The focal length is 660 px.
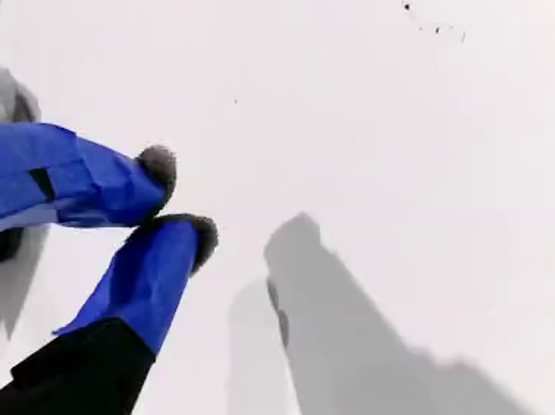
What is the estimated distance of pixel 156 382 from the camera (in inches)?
7.83

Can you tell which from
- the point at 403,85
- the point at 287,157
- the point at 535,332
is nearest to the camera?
the point at 535,332

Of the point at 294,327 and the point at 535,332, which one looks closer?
the point at 535,332

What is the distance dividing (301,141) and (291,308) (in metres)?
0.038

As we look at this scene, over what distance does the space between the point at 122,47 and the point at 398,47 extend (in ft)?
0.497

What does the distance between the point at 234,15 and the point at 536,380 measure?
125mm

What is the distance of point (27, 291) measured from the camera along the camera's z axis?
31.7cm

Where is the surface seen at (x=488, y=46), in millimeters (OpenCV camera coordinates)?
(36, -28, 115)

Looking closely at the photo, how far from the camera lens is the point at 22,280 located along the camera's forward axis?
1.070ft

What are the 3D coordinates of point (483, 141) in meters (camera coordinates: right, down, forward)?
(0.035, -0.011, 0.114)

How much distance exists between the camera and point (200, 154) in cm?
19.2

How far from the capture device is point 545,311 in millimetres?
103

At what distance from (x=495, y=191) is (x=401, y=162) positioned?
0.022 metres

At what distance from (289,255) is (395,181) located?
0.035m

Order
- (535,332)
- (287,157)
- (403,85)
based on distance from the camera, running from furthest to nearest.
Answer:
(287,157)
(403,85)
(535,332)

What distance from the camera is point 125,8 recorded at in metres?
0.256

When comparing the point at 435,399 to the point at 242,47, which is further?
the point at 242,47

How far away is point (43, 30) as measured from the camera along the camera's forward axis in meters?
0.353

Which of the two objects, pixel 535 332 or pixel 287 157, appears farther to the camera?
pixel 287 157

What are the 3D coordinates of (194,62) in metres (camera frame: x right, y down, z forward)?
(-0.026, -0.045, 0.202)

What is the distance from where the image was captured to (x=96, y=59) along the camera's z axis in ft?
0.913

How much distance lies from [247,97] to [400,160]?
0.059 m

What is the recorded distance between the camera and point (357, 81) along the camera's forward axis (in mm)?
141
